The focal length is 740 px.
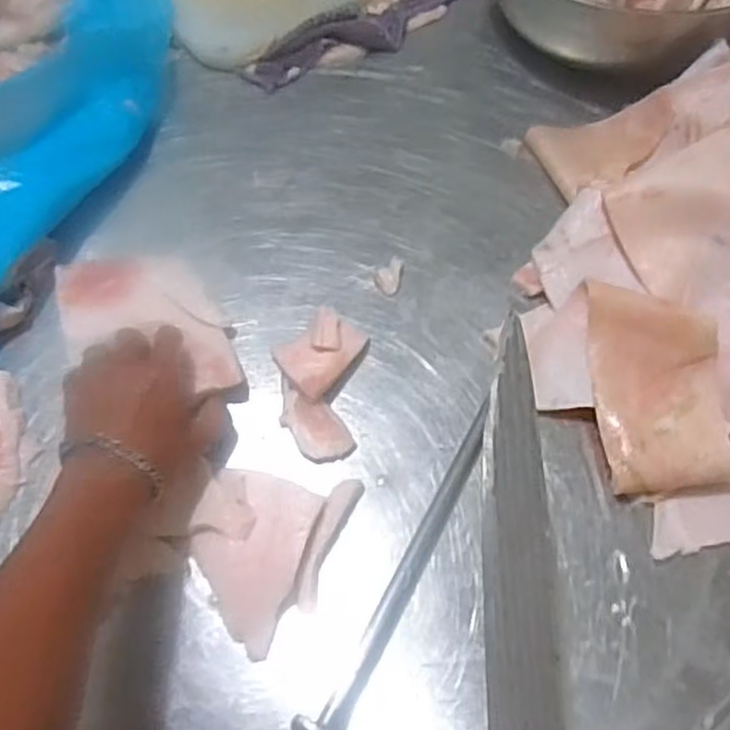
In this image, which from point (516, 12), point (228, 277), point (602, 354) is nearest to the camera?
point (602, 354)

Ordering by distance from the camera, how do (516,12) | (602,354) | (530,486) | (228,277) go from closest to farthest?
(530,486), (602,354), (228,277), (516,12)

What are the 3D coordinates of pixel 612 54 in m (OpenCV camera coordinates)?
(0.242, -0.304, 0.702)

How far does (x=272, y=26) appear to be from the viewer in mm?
769

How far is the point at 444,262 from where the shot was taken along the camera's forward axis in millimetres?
642

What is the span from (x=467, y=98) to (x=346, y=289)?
28.0 centimetres

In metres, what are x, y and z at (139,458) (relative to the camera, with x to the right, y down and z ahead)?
(-0.141, 0.058, 0.465)

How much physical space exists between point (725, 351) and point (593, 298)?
10.3 centimetres

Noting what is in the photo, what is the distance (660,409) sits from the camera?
0.55 meters

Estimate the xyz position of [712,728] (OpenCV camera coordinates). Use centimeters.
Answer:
(21.0, 21.8, 46.7)

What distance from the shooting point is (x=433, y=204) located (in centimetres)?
67.2

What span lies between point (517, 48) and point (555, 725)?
26.19 inches

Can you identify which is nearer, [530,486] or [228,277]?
[530,486]

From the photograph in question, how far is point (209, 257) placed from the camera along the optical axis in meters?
0.64

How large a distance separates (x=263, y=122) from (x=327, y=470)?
1.233 feet

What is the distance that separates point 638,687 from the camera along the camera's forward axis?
1.603 ft

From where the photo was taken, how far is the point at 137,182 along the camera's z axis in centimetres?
67.3

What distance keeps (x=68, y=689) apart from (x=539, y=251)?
0.46 m

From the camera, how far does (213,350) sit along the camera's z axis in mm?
577

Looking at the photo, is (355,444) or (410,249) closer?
(355,444)

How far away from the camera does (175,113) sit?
0.73 metres

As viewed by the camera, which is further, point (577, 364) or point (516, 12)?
point (516, 12)

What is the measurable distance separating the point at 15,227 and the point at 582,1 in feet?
1.79
